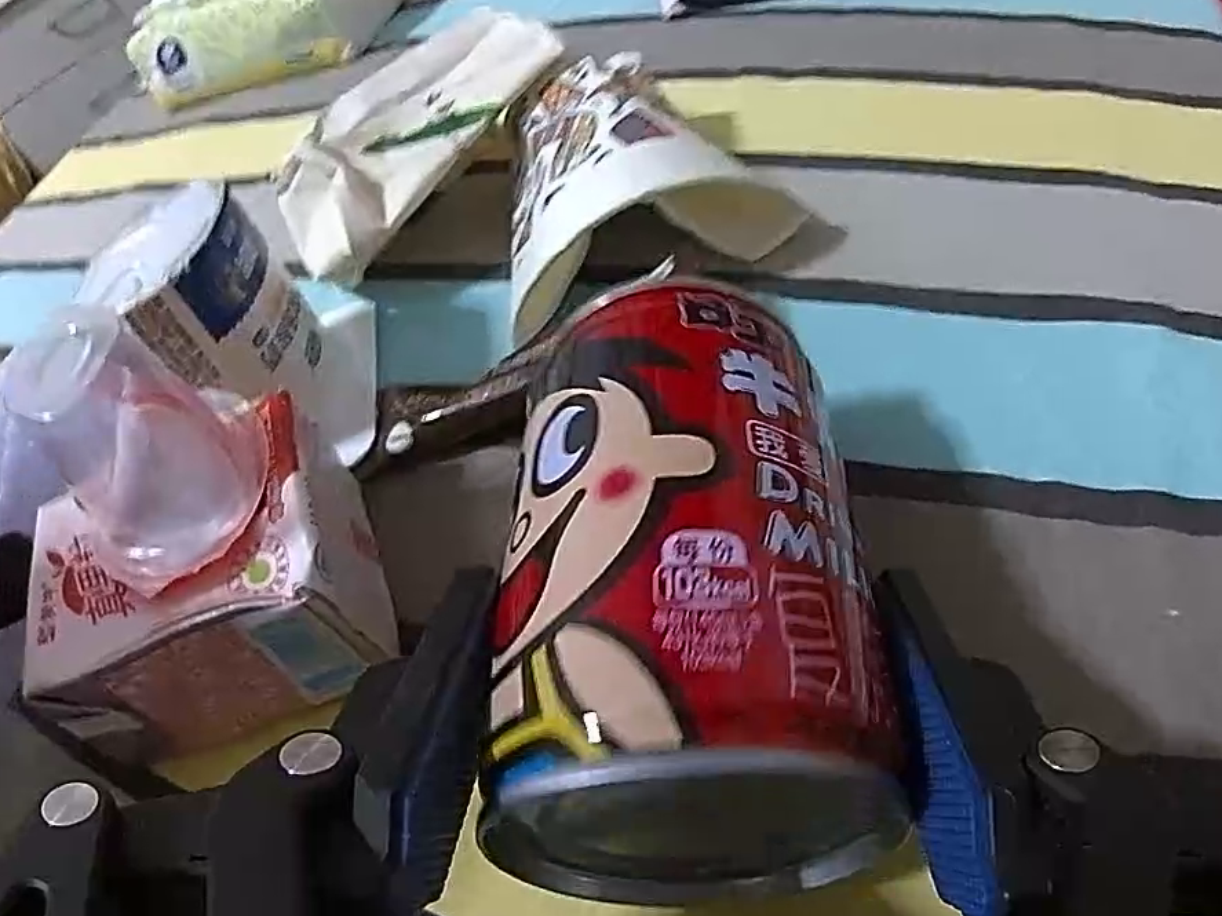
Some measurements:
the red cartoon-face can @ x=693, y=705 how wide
I'd put it at 4.4 cm.
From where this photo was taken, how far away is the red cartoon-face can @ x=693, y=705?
Roughly 7.8 cm from the viewpoint.
